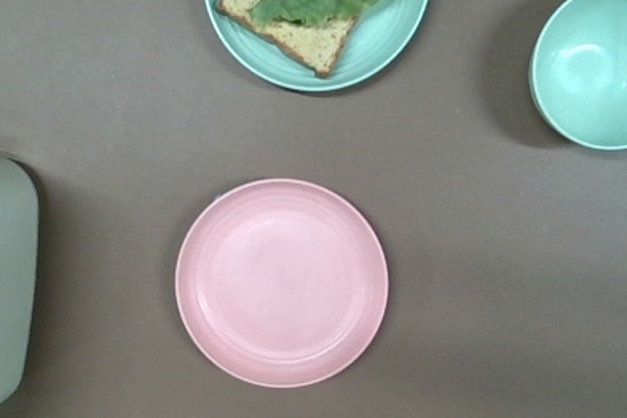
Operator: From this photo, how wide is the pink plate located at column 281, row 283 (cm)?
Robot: 20.0 centimetres.
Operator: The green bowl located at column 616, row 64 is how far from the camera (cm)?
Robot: 53.7 centimetres.
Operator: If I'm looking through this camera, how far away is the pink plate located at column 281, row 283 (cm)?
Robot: 59.7 centimetres.
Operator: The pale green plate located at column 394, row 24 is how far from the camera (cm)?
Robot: 54.8 centimetres.
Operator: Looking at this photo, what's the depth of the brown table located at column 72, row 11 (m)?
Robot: 0.570 metres.
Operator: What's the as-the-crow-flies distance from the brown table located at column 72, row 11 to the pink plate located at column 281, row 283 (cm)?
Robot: 32.0 centimetres.
